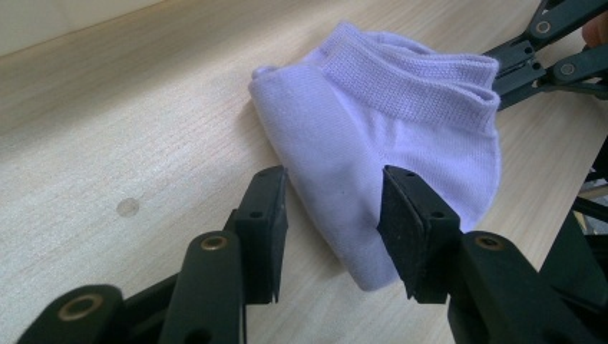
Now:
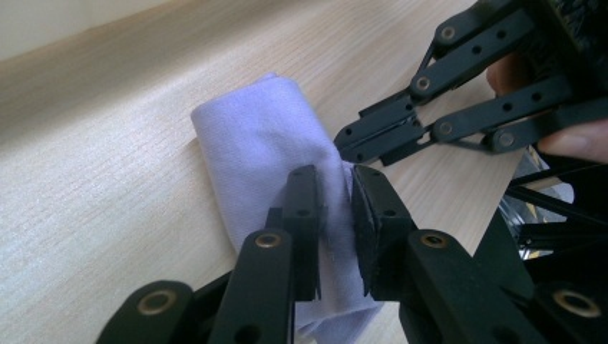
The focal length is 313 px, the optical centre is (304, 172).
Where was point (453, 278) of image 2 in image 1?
on the gripper
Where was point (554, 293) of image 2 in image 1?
on the gripper
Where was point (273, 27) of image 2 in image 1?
out of view
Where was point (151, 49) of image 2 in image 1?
out of view
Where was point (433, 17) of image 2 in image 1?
out of view
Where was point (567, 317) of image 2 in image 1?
on the gripper
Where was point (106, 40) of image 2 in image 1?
out of view
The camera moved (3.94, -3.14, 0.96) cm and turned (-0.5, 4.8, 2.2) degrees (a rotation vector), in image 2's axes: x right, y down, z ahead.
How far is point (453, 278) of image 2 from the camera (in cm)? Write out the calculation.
Same point in image 1: it moves with the camera, so can't triangulate
Estimated depth ~ 5.2 cm
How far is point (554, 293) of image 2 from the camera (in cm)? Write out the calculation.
Same point in image 1: it moves with the camera, so can't triangulate
Estimated depth ~ 5.2 cm
